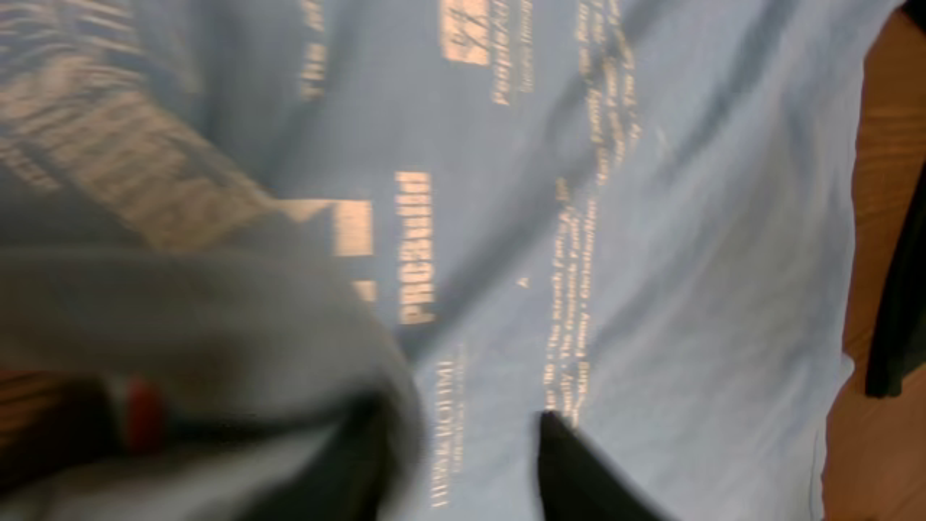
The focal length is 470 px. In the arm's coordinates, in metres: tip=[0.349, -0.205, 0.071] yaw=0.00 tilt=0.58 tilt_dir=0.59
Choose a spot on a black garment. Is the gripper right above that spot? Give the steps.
Black garment: pixel (899, 342)
Where the gripper would land: (368, 342)
Error right in the picture: about 0.435 m
Error up in the picture: about -0.069 m
Picture right, in the arm's axes = (cos(yaw), sin(yaw)) = (cos(0.00), sin(0.00)) = (1.000, 0.000)
Picture up, in the arm's axes = (-sin(yaw), cos(yaw)) = (0.000, 1.000)
Move = error right * picture right + error up * picture up = 0.435 * (1.000, 0.000) + (-0.069) * (0.000, 1.000) = (0.435, -0.069) m
Goal = tip + move = (0.349, -0.205) + (0.435, -0.069) = (0.784, -0.274) m
Length of the move = sqrt(0.435^2 + (-0.069)^2) = 0.440 m
Lined up (within 0.02 m)? 0.440 >= 0.02, so no
